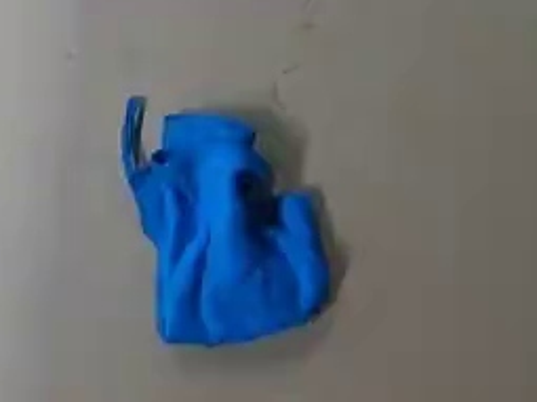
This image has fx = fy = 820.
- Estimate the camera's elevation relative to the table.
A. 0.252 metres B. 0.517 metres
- B
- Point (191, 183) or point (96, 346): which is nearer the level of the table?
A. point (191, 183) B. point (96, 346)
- B
